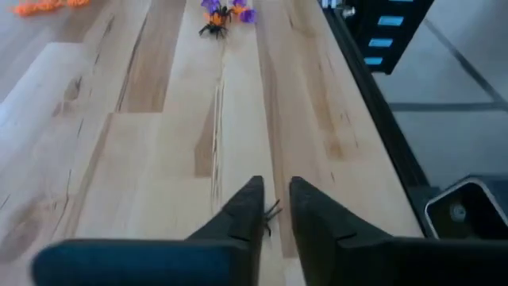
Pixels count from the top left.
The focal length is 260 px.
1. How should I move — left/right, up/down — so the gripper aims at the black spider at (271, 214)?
Left: 0.0 centimeters; down: 4.6 centimeters
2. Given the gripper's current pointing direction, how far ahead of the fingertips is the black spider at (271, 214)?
Approx. 4.7 centimeters
